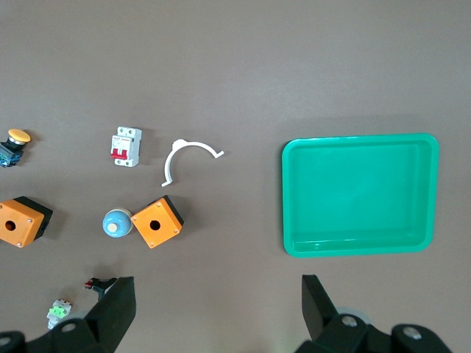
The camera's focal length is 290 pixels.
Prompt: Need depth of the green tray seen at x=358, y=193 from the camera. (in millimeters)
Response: Maybe 638 mm.

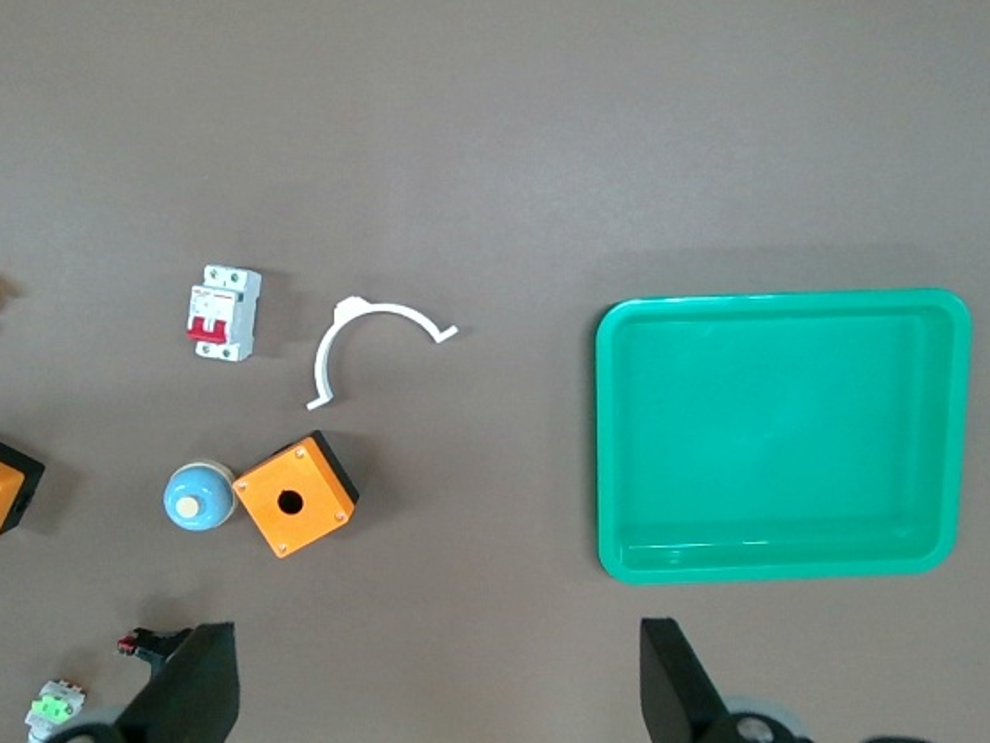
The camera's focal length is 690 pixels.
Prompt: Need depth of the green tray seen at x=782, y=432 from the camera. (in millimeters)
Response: Maybe 643 mm.

